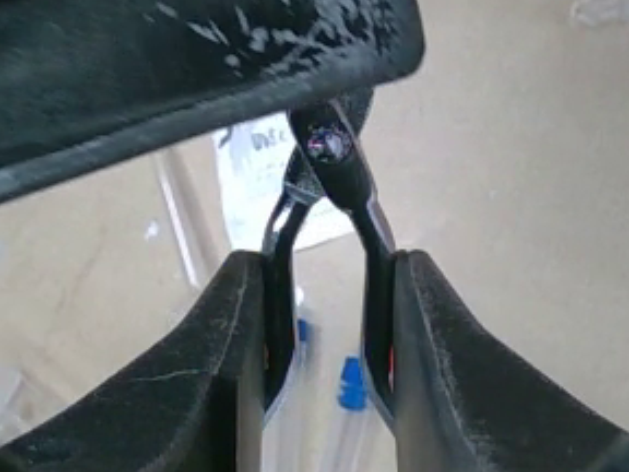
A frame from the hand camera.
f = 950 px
What's the extra depth of the steel scissor-handled forceps at (x=333, y=156) beyond point (x=68, y=36)? I need it in cm. Just the number. 2.3
How far off is point (x=520, y=261) from the steel scissor-handled forceps at (x=333, y=156)? I need it in cm. Just the number. 20.2
Answer this for the image: point (x=123, y=42) closer to the camera than point (x=197, y=422)? Return a boolean. False
Which lies at the greater depth: point (x=520, y=261) or point (x=156, y=468)? point (x=520, y=261)
I want to know how far point (x=475, y=173) is from point (x=123, y=42). I need it in cm. Just the number. 23.6
So how far away from us is point (x=475, y=173) in this picture? I need it in cm. Just the number. 33.6
Compute the depth of point (x=180, y=164) in camera coordinates. I need it in cm. Just the number. 38.7
Point (x=68, y=36) is how far from point (x=156, y=468)? I need it in cm. Just the number. 6.2
